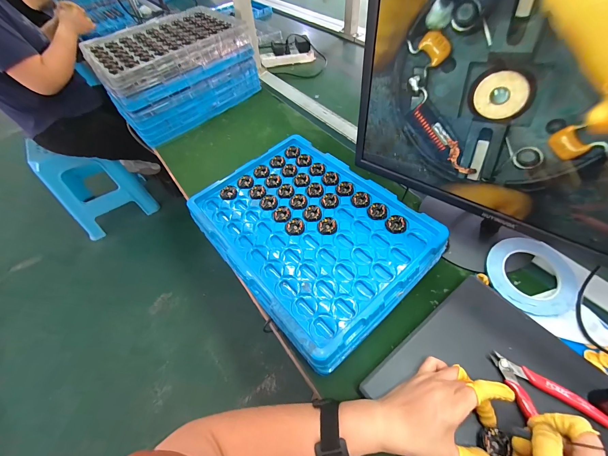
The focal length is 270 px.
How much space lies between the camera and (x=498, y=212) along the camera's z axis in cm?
40.1

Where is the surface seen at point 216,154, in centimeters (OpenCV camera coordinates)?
(-22.3, -18.7, 68.9)

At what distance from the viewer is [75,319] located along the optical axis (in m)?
1.307

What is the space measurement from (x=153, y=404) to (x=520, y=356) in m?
1.168

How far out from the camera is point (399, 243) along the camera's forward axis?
16.42 inches

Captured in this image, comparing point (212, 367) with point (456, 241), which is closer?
point (456, 241)

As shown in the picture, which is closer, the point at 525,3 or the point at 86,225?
the point at 525,3

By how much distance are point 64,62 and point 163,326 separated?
1120 millimetres

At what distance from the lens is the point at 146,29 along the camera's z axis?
30.05 inches

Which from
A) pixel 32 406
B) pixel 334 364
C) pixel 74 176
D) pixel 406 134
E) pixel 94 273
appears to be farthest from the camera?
pixel 94 273

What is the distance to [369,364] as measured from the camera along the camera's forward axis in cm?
38.9

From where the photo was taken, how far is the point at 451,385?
301 mm

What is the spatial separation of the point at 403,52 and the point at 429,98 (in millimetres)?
67

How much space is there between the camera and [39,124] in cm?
105.4

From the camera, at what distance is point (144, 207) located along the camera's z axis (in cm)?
156.0

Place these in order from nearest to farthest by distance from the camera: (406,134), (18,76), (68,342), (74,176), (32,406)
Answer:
(406,134)
(18,76)
(32,406)
(68,342)
(74,176)

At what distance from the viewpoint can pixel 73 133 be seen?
3.761 ft

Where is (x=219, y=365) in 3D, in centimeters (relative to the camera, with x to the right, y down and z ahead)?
(-33.3, 54.3, 106.8)

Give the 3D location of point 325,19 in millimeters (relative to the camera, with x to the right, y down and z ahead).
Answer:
(114, -1119, 1451)

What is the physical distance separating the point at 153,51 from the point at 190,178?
345 millimetres

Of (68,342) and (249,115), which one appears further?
(68,342)

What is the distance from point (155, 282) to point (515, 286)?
1848mm

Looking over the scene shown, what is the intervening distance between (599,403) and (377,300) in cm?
27.0
